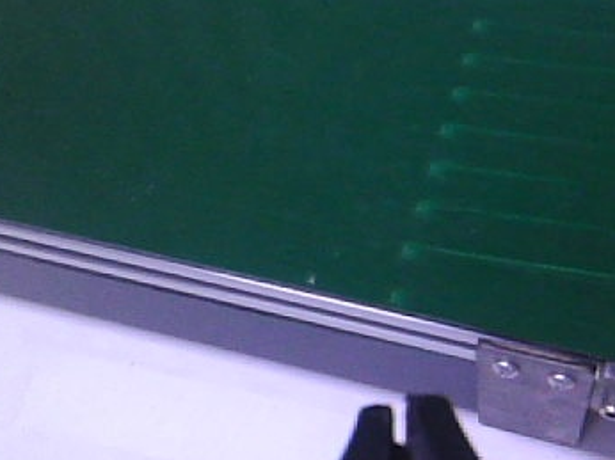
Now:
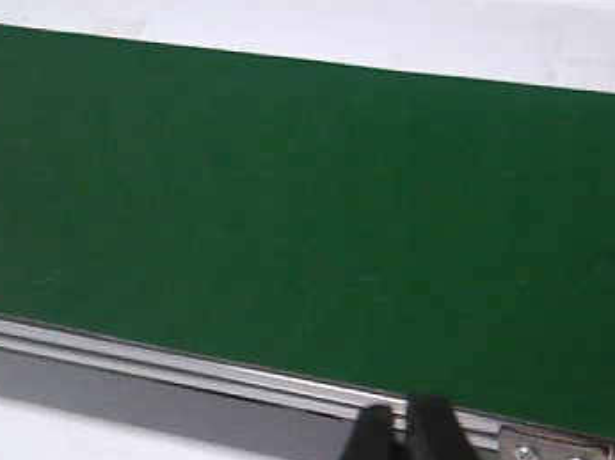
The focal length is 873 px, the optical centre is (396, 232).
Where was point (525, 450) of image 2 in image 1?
[505, 364]
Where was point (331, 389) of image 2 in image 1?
[294, 294]
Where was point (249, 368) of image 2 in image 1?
[205, 268]
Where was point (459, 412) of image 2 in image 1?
[433, 323]
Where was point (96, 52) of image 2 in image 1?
out of view
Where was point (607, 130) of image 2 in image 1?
out of view
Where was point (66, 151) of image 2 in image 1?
[4, 12]
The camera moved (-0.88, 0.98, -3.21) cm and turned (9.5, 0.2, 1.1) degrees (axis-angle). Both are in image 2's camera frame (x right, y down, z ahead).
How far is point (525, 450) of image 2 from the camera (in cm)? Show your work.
Match in image 1: (505, 364)
Lens distortion: small
Without the rotation = (505, 364) rotated by (-9.5, -0.2, -1.1) degrees = (510, 515)
Parallax in y = 515 - 450 = 65 px
Pixels from centre = 515 - 232 = 283 px
Depth = (focal length * move down - pixels from centre * move ahead) / parallax = (873 * 0.98 - 283 * (-3.21)) / 65 = (855.54 - (-908.43)) / 65 = 1763.97 / 65 = 27.1 cm
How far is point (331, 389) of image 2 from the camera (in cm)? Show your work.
Match in image 1: (294, 294)
Lens distortion: small
Without the rotation = (294, 294) rotated by (-9.5, -0.2, -1.1) degrees = (291, 445)
Parallax in y = 445 - 389 = 56 px
Pixels from centre = 445 - 232 = 213 px
Depth = (focal length * move down - pixels from centre * move ahead) / parallax = (873 * 0.98 - 213 * (-3.21)) / 56 = (855.54 - (-683.73)) / 56 = 1539.27 / 56 = 27.5 cm
